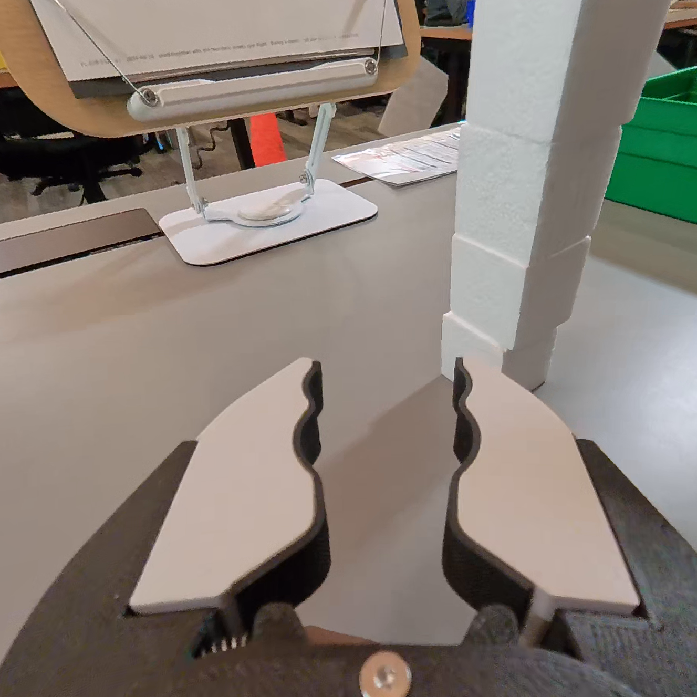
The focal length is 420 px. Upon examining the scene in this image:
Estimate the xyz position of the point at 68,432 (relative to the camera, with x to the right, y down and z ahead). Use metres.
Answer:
(-0.171, 0.055, 0.279)

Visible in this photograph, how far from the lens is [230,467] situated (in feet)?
0.282

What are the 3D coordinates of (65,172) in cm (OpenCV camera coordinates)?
(-109.7, -67.3, 189.3)

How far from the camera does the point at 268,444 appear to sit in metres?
0.092

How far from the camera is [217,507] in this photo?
0.253ft

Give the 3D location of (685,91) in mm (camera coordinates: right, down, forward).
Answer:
(432, -323, 532)

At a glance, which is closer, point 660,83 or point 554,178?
point 554,178

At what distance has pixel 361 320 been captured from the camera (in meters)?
0.344

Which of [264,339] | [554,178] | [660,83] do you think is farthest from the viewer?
[660,83]

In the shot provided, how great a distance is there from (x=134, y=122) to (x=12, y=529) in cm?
30.0

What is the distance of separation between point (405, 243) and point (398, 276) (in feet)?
0.223

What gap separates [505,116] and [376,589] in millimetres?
203

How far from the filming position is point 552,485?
0.243ft

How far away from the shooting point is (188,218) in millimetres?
549

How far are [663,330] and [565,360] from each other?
85mm

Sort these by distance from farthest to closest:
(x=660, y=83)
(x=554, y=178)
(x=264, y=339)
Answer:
(x=660, y=83) > (x=264, y=339) > (x=554, y=178)

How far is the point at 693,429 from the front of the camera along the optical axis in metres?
0.218

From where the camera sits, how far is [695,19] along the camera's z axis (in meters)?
2.376

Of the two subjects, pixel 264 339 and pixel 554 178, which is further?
pixel 264 339

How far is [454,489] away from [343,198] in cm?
52.2

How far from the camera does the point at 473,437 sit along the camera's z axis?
90 mm

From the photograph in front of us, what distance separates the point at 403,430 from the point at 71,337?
11.19 inches
